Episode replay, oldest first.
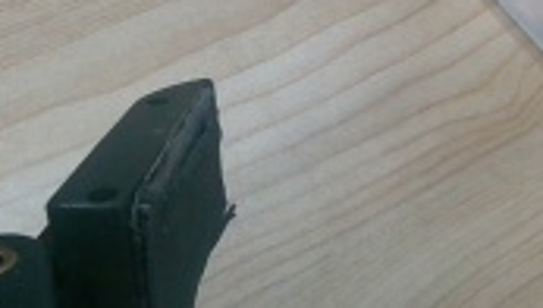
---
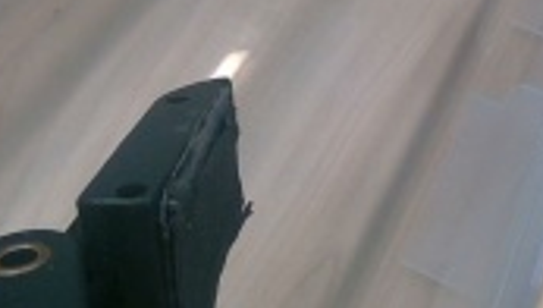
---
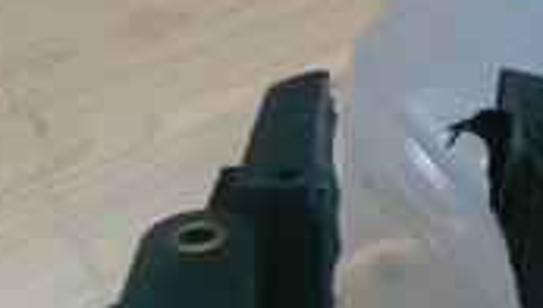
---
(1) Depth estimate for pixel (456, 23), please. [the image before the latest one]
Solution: It's roughly 27.6 cm from the lens.
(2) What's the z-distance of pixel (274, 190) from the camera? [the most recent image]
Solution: 8.2 cm from the camera.
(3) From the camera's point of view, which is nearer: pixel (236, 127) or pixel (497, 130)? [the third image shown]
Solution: Pixel (497, 130) is closer.
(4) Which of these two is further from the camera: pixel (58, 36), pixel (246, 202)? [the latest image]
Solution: Pixel (58, 36) is the farther one.
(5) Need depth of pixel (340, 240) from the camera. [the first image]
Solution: I'd estimate 16.1 cm.
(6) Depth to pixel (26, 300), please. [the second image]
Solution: 6.9 cm, roughly.
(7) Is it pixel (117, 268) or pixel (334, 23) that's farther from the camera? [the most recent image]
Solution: Pixel (334, 23) is farther.
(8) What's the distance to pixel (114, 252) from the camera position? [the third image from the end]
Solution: 7.7 cm.
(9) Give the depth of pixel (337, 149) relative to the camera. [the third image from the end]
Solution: It's roughly 17.3 cm from the lens.
